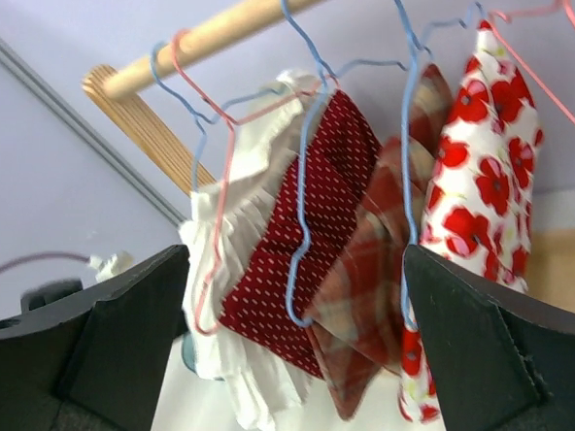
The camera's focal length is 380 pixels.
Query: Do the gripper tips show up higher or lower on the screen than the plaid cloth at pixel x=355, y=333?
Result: higher
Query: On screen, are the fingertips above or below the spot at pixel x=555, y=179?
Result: below
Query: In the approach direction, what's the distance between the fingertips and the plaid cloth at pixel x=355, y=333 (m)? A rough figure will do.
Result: 0.07
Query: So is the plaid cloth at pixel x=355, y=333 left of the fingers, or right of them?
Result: right
